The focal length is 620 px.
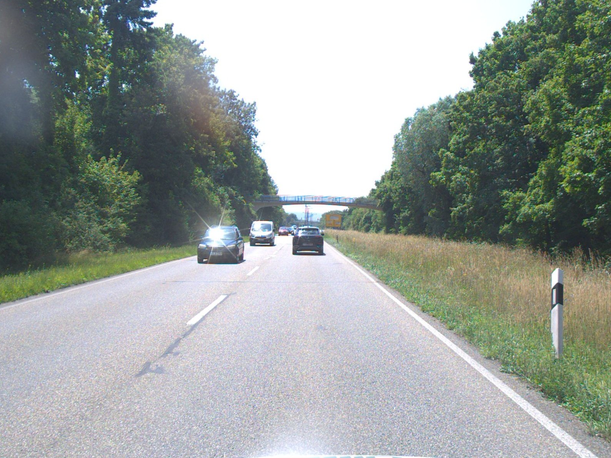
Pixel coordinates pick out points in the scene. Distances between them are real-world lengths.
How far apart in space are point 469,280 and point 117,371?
1005cm

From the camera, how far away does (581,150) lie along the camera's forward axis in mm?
24855

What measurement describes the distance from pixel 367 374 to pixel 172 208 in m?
48.3

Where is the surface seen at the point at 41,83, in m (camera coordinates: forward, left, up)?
(23.99, 10.08, 5.32)

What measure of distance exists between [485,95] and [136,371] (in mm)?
41445

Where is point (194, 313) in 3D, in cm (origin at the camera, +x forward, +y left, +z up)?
(1107, 195, -142)

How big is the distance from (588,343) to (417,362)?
272 cm

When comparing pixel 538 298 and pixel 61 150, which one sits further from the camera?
pixel 61 150

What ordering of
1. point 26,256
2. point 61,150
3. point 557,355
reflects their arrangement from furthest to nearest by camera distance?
point 61,150
point 26,256
point 557,355

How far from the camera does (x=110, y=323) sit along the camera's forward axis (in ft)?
32.5

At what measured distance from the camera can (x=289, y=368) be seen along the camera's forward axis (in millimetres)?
6911

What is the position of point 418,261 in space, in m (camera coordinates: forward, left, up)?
(22.27, -4.05, -1.10)

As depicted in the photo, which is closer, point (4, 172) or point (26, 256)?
point (26, 256)

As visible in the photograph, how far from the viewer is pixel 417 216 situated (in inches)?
3078

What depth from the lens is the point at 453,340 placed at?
28.0 ft

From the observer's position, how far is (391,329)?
9492 millimetres

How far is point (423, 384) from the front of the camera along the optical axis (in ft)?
20.0

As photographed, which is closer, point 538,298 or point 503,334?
point 503,334

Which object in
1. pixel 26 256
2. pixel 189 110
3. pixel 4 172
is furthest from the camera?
pixel 189 110

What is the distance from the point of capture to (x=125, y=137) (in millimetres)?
47638

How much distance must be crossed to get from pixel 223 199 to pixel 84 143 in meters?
33.0

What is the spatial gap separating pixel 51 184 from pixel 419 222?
53970 mm

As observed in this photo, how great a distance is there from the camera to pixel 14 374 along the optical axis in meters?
6.41
